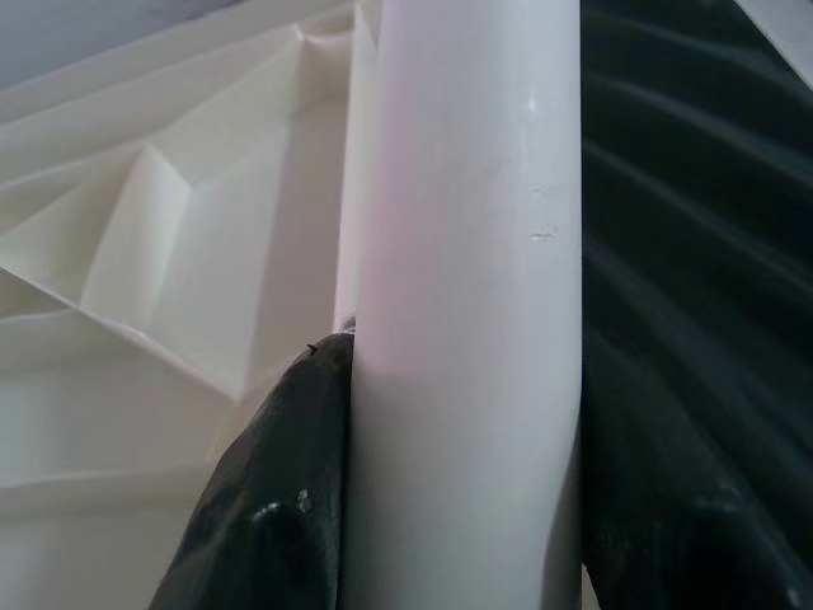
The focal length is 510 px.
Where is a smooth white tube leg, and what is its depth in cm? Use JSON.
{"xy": [466, 375], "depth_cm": 6.6}
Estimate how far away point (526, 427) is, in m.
0.065
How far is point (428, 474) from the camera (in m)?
0.065
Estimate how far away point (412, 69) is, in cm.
7.6
